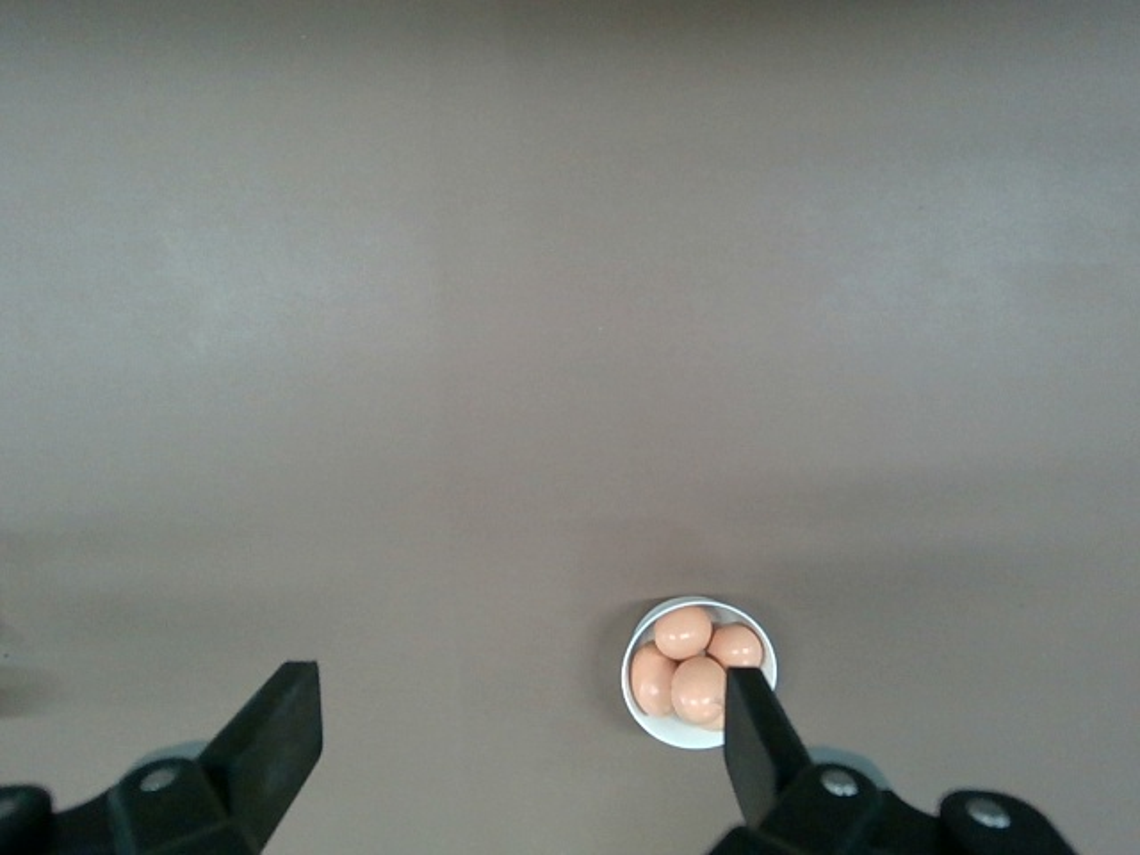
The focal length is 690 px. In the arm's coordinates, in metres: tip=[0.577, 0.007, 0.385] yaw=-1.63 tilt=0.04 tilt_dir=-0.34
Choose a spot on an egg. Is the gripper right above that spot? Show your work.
Egg: pixel (683, 631)
Where the gripper would land: (551, 466)
Error right in the picture: about 0.097 m
Error up in the picture: about -0.118 m
Picture right, in the arm's axes = (cos(yaw), sin(yaw)) = (cos(-1.63), sin(-1.63)) = (-0.059, -0.998)
Picture up, in the arm's axes = (-sin(yaw), cos(yaw)) = (0.998, -0.059)
Move = error right * picture right + error up * picture up = 0.097 * (-0.059, -0.998) + (-0.118) * (0.998, -0.059) = (-0.123, -0.090) m
New position = tip + move = (0.577, 0.007) + (-0.123, -0.090) = (0.454, -0.083) m
Distance to move = sqrt((-0.123)^2 + (-0.090)^2) = 0.152 m
Lined up (within 0.02 m)? 0.152 >= 0.02, so no
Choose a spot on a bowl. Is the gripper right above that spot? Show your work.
Bowl: pixel (667, 729)
Where the gripper would land: (551, 466)
Error right in the picture: about 0.086 m
Error up in the picture: about -0.198 m
Picture right, in the arm's axes = (cos(yaw), sin(yaw)) = (cos(-1.63), sin(-1.63)) = (-0.059, -0.998)
Picture up, in the arm's axes = (-sin(yaw), cos(yaw)) = (0.998, -0.059)
Move = error right * picture right + error up * picture up = 0.086 * (-0.059, -0.998) + (-0.198) * (0.998, -0.059) = (-0.203, -0.074) m
New position = tip + move = (0.577, 0.007) + (-0.203, -0.074) = (0.374, -0.067) m
Distance to move = sqrt((-0.203)^2 + (-0.074)^2) = 0.216 m
Lined up (within 0.02 m)? 0.216 >= 0.02, so no
